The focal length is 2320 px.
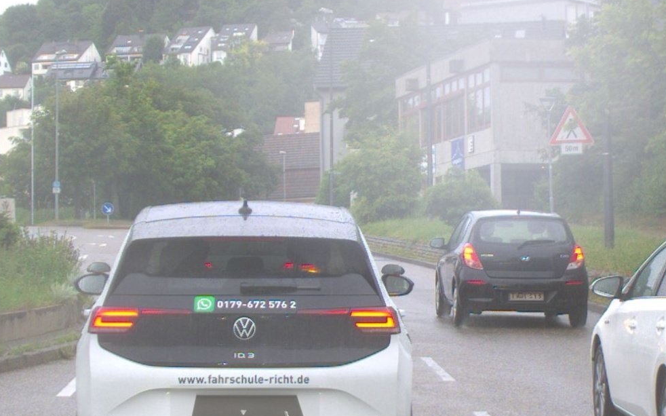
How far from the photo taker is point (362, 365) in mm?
11324

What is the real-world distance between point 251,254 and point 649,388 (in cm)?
405

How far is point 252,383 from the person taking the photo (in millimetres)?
11176

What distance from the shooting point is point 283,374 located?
36.8 feet

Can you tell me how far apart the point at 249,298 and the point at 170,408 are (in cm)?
65

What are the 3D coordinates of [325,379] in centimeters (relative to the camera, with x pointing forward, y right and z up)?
(1118, -3, -82)

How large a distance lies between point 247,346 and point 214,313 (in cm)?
22

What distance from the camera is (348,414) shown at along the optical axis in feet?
36.8

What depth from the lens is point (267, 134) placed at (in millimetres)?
11293

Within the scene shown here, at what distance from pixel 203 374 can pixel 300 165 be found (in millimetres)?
1110

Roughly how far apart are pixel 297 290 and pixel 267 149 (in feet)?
2.28

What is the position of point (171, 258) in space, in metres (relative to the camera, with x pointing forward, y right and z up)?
(11.51, -0.80, -0.25)

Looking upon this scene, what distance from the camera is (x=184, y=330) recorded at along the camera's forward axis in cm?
1124

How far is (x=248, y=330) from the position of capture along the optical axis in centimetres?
1121

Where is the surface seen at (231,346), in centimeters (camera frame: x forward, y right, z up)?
(1131, -49, -67)

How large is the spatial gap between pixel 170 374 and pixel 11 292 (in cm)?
1137

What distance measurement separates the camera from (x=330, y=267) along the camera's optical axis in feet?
37.4

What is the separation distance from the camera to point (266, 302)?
444 inches
